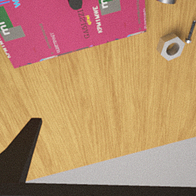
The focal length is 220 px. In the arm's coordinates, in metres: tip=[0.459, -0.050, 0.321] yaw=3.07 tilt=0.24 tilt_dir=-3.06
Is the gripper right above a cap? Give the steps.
Cap: pixel (74, 0)
Going straight down, the gripper lands at: (76, 4)
Gap right in the picture ≈ -0.005 m
Gap up in the picture ≈ 0.011 m
Picture right, in the arm's axes = (cos(yaw), sin(yaw)) = (cos(3.07), sin(3.07)) = (-0.997, 0.072)
Picture up, in the arm's axes = (-sin(yaw), cos(yaw)) = (-0.072, -0.997)
Move = gap right × picture right + gap up × picture up = -0.005 × (-0.997, 0.072) + 0.011 × (-0.072, -0.997) = (0.004, -0.011) m
Goal = tip + move = (0.459, -0.050) + (0.004, -0.011) = (0.463, -0.061) m
Length of the move = √(0.004² + (-0.011)²) = 0.012 m
Lined up (within 0.02 m)? 0.012 < 0.02, so yes
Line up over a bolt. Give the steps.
Bolt: pixel (191, 32)
Going straight down, the gripper lands at: (76, 4)
Gap right in the picture ≈ 0.193 m
Gap up in the picture ≈ -0.053 m
Picture right, in the arm's axes = (cos(yaw), sin(yaw)) = (cos(3.07), sin(3.07)) = (-0.997, 0.072)
Picture up, in the arm's axes = (-sin(yaw), cos(yaw)) = (-0.072, -0.997)
Move = gap right × picture right + gap up × picture up = 0.193 × (-0.997, 0.072) + (-0.053) × (-0.072, -0.997) = (-0.189, 0.067) m
Goal = tip + move = (0.459, -0.050) + (-0.189, 0.067) = (0.270, 0.017) m
Length of the move = √((-0.189)² + 0.067²) = 0.201 m
Lined up already (within 0.02 m)? 0.201 ≥ 0.02, so no
